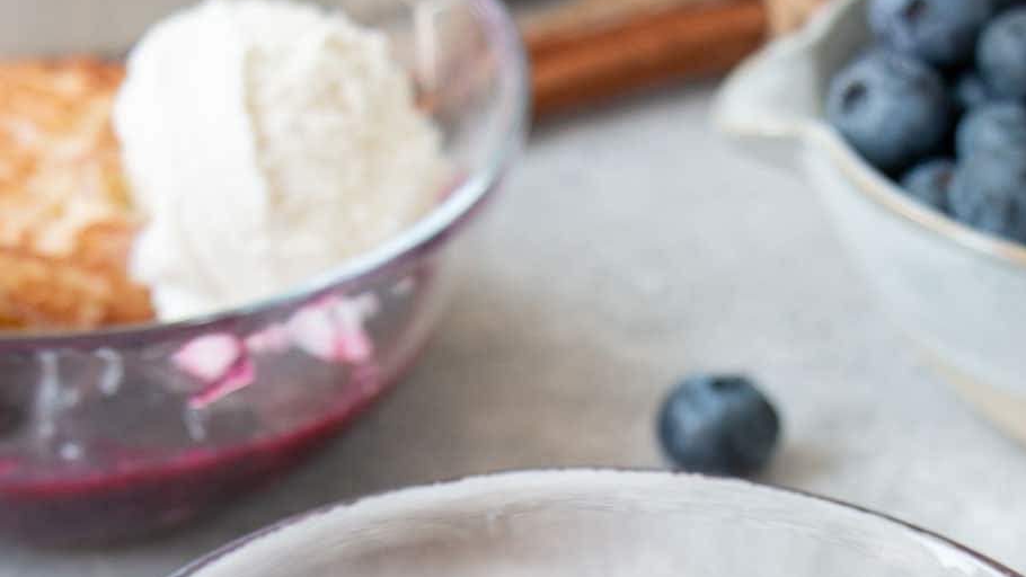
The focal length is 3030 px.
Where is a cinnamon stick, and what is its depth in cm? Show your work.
Position in the image: (645, 51)
Edges: (533, 81), (764, 20)
Size in pixels = √((764 - 533)² + (81 - 20)²) = 239 px
True size ≈ 4.1 cm
Depth = focal length × true size / size in pixels = 3030 × 4.1 / 239 = 52.0 cm
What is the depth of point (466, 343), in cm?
46.1
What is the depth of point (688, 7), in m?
0.531
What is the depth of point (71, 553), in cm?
41.0
